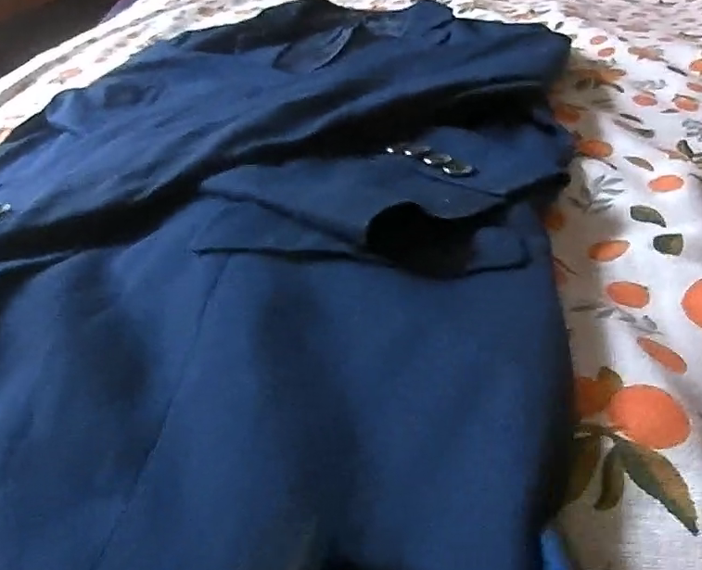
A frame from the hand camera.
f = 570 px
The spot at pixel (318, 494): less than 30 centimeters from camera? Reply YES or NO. YES.
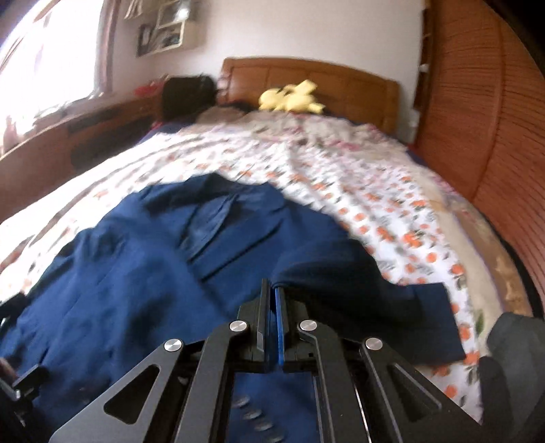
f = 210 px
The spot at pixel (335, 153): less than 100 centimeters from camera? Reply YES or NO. YES.
